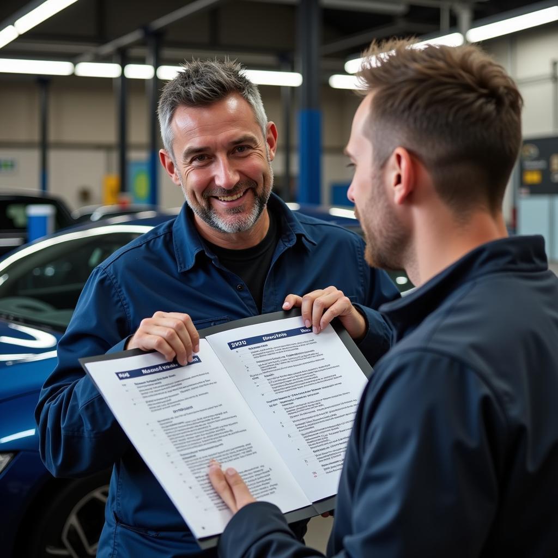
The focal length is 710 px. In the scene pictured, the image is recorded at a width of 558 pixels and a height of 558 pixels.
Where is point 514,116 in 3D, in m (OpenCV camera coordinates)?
(0.34, -0.23, 1.03)

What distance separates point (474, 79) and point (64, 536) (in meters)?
2.20

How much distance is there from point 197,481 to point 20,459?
4.60 ft

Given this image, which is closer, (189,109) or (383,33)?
(189,109)

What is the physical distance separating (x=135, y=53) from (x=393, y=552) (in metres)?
15.9

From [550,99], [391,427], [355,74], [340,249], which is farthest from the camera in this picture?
[550,99]

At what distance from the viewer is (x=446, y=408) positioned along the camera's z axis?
84 cm

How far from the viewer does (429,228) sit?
3.33 feet

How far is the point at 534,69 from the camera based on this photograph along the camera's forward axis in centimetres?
1455

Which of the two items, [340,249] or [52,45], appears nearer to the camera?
[340,249]

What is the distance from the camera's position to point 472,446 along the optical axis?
831 mm

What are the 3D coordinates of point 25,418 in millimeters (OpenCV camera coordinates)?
(-876, 484, 2463)

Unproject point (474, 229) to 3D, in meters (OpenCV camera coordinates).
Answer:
(0.27, -0.07, 1.00)

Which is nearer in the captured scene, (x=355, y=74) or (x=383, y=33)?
(x=355, y=74)

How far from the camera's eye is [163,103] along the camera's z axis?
1768 mm

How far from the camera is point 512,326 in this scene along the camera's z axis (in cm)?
90

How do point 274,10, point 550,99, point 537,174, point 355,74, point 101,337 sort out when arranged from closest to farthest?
point 355,74, point 101,337, point 537,174, point 550,99, point 274,10

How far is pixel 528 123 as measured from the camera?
1459cm

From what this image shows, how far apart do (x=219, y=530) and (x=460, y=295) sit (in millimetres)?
565

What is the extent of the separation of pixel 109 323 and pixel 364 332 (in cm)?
59

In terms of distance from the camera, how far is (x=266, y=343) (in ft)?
4.96

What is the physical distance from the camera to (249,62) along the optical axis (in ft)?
54.5

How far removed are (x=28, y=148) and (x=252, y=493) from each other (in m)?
19.4
